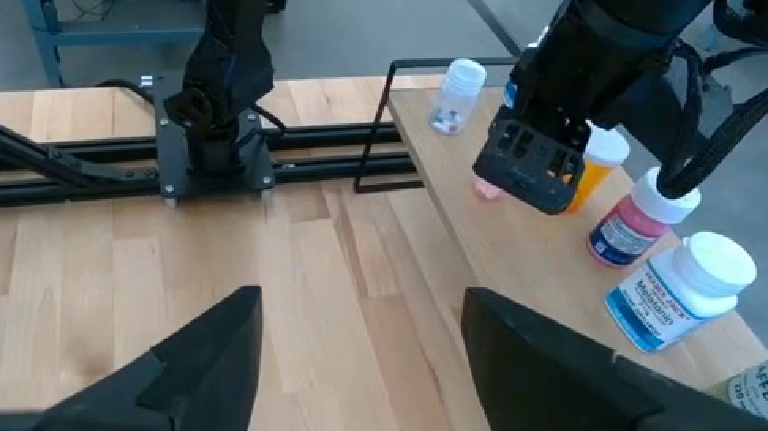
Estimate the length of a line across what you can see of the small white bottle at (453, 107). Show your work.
Physical size ≈ 6.7 cm
Edges: (443, 133), (472, 61)
Apparent size = √((472 - 443)² + (133 - 61)²) = 78 px
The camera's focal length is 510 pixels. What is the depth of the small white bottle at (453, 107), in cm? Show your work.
Distance from the camera = focal length · physical size / apparent size = 510 · 6.7 / 78 = 43.8 cm
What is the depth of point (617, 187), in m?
0.453
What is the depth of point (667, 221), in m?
0.352
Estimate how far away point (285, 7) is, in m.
2.291
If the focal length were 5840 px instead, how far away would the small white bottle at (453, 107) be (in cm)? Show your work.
Distance from the camera = focal length · physical size / apparent size = 5840 · 6.7 / 78 = 501.6 cm
